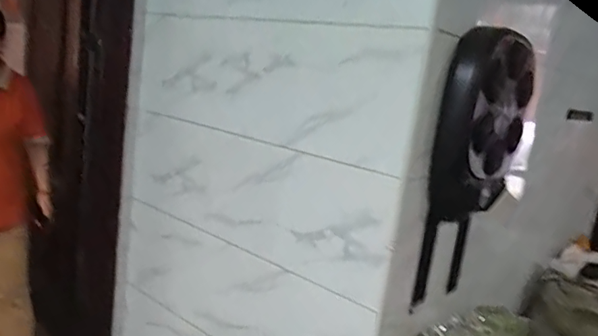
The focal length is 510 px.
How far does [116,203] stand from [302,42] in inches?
63.17

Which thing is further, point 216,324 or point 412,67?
point 216,324

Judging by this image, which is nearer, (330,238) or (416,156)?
(416,156)

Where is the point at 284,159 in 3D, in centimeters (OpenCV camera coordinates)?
(-4.7, -2.7, 164.1)

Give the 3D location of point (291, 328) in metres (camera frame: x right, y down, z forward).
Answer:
(-0.026, 0.531, 1.667)

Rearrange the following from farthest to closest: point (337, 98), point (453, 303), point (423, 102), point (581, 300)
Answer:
point (581, 300)
point (453, 303)
point (337, 98)
point (423, 102)

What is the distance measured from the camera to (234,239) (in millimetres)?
1852

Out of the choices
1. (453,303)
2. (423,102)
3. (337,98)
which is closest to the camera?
(423,102)

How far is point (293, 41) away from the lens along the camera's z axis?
1437mm

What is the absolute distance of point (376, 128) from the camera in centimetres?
153.3

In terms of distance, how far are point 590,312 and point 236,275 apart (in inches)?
64.36

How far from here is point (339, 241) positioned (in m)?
1.58

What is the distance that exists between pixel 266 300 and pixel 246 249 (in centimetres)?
20.4

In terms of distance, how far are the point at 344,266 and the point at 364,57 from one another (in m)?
0.64

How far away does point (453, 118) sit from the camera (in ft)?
4.69

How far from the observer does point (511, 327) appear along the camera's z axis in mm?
1518

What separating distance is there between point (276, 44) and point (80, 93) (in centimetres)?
114.4

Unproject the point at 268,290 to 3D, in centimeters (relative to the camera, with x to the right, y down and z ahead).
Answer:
(-10.3, 41.9, 173.1)

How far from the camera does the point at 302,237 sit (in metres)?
1.63

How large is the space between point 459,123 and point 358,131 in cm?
30.0

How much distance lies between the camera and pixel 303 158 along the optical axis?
63.32 inches

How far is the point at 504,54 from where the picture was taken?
140.5 centimetres
